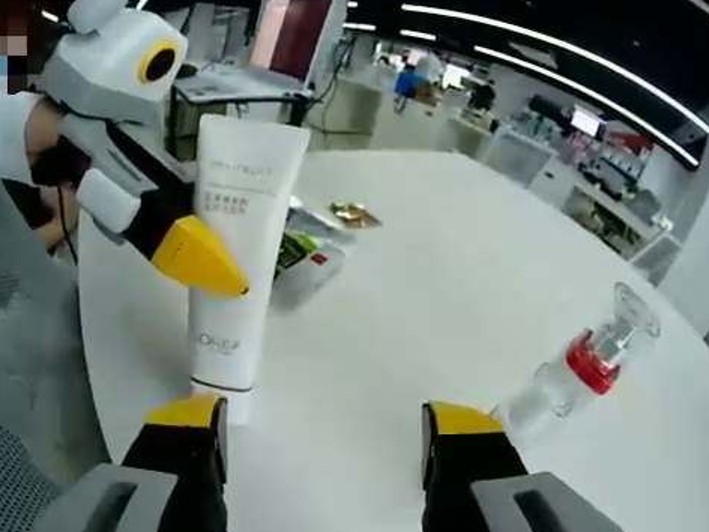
The estimated depth of the spot at [421, 104] from the camera is 253 cm.
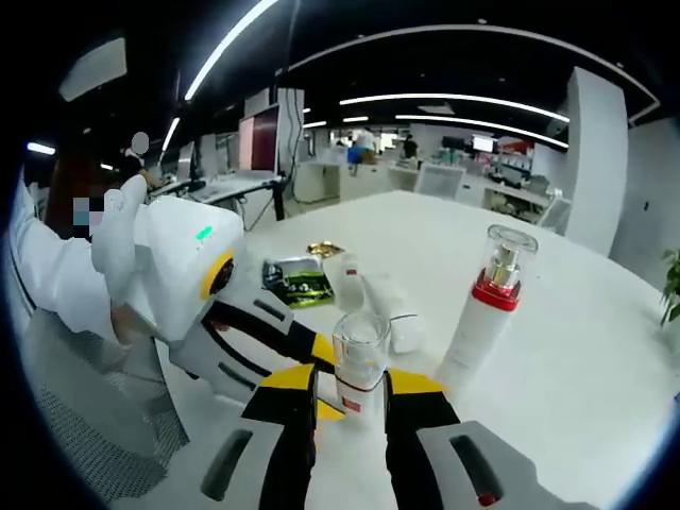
The estimated depth of the spot at [328, 240] from the camera is 54 cm.
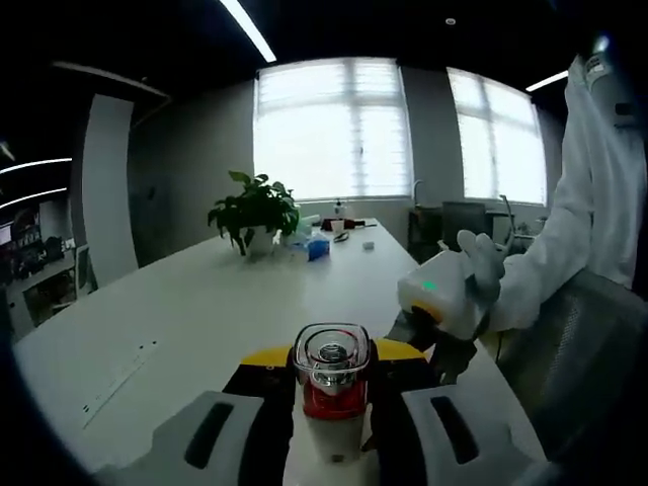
The estimated depth of the spot at [463, 109] from the camera is 187 cm.
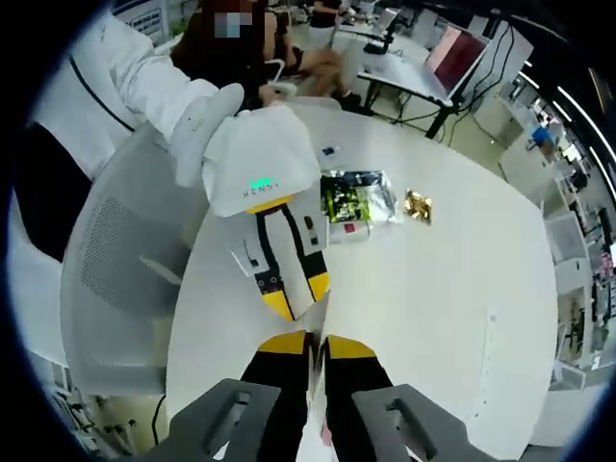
The estimated depth of the spot at [314, 218] from the camera is 17 cm.
